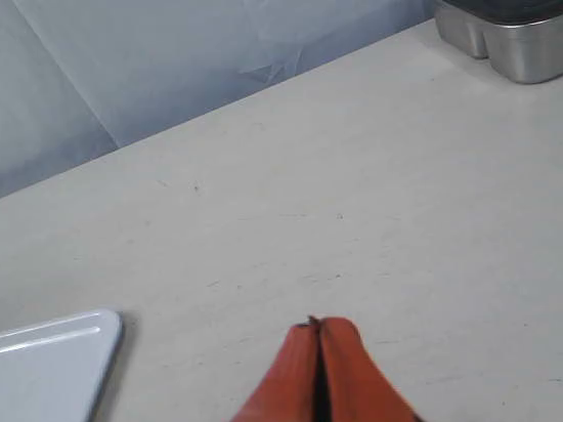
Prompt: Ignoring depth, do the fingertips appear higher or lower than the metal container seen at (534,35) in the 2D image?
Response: In the 2D image, the fingertips appear lower than the metal container seen at (534,35).

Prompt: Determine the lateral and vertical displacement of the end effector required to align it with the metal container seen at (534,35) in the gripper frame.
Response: Move the gripper 18.4 cm to the right and 7.4 cm up.

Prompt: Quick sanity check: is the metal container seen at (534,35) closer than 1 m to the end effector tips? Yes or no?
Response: Yes.

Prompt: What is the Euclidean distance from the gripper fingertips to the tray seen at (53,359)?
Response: Close to 34.6 cm.

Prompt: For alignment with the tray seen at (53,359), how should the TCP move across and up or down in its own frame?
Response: In the gripper's frame, pointing the fingers straight at the tray seen at (53,359) calls for a shift of 20.2 cm to the left and 15.9 cm down.

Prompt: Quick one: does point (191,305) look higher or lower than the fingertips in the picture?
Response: Point (191,305) is higher in the picture.

